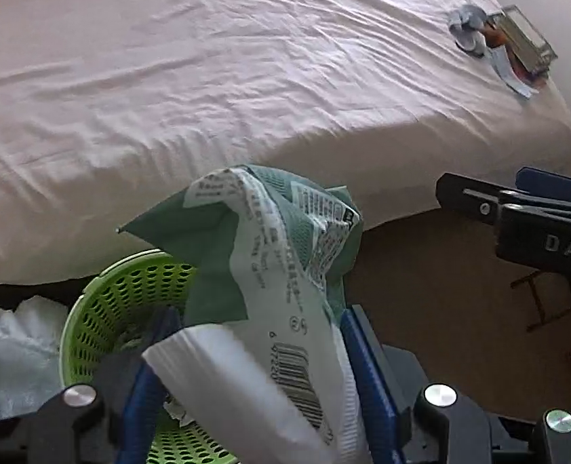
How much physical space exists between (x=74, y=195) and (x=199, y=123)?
203mm

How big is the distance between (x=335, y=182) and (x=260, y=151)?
15.7 centimetres

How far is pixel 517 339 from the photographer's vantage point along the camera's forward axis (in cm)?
128.4

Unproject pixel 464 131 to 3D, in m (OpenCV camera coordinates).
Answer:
(0.369, -0.202, 0.780)

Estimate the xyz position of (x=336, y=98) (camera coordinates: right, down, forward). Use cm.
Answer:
(8.6, -22.2, 67.1)

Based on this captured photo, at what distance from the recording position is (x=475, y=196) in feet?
0.561

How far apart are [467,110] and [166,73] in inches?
23.76

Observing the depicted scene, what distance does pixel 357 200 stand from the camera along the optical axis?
0.763 m

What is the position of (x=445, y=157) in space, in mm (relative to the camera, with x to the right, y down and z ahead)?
(320, -146, 778)

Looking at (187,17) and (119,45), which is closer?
(119,45)

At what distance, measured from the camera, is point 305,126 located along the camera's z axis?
2.036 ft

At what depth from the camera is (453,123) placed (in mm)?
765

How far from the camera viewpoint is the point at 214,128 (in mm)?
574

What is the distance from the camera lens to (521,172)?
23.7cm

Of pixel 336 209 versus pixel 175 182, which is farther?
pixel 175 182

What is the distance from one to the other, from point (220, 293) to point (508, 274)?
1.542m

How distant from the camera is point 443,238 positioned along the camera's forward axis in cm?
132.5

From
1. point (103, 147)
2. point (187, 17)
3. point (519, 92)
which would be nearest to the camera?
point (103, 147)

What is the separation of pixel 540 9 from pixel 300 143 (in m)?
1.475

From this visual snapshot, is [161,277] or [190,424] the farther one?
[190,424]

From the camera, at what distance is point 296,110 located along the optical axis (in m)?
0.632

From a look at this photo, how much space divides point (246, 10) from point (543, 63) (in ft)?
2.796

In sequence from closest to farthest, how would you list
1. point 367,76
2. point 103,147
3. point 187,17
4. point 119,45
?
point 103,147
point 119,45
point 187,17
point 367,76
